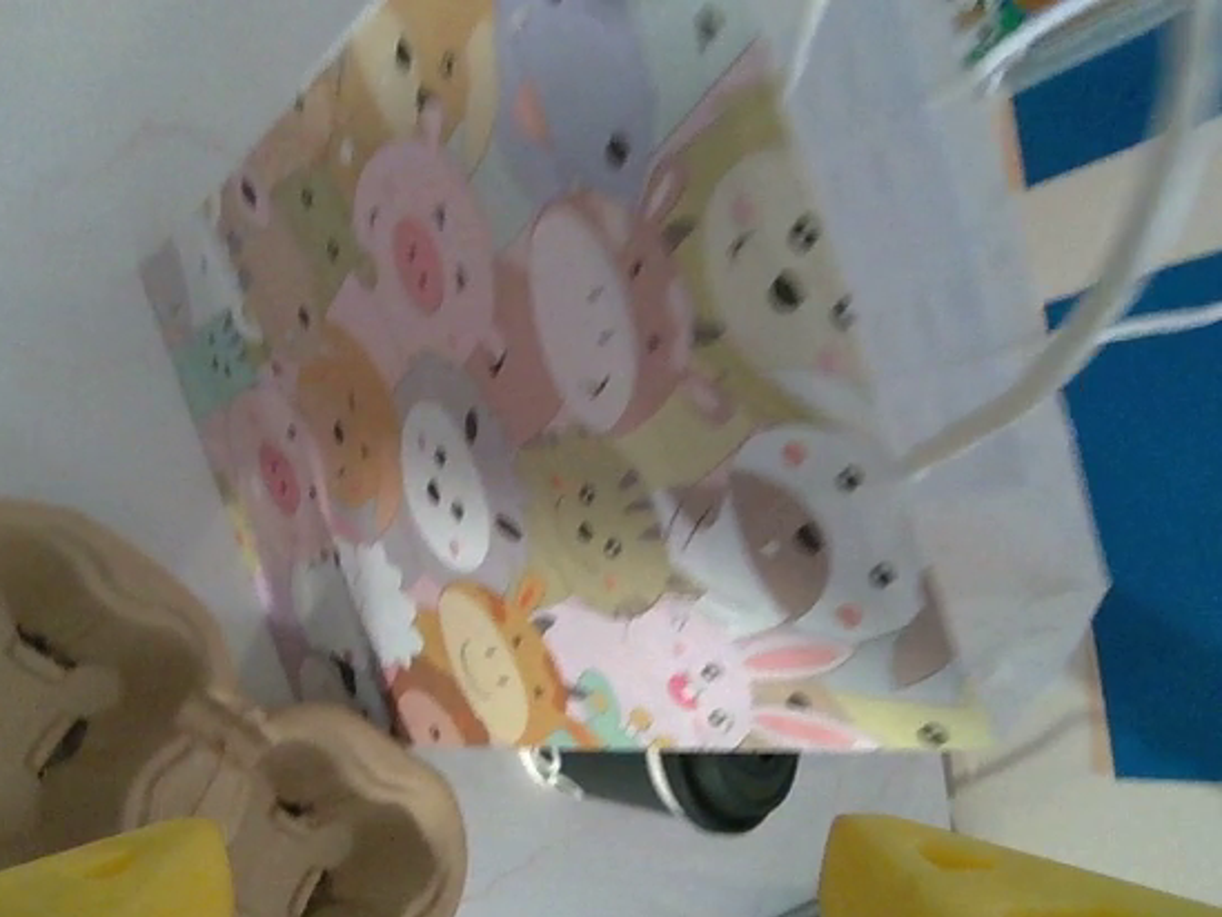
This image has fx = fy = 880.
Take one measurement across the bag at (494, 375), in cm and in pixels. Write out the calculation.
True size ≈ 29.5 cm
Endpoints: (179, 375), (1016, 375)
Apparent size = 1016 − 179 = 837 px
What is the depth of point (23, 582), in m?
0.259
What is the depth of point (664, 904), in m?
0.500
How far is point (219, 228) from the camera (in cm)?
30.1
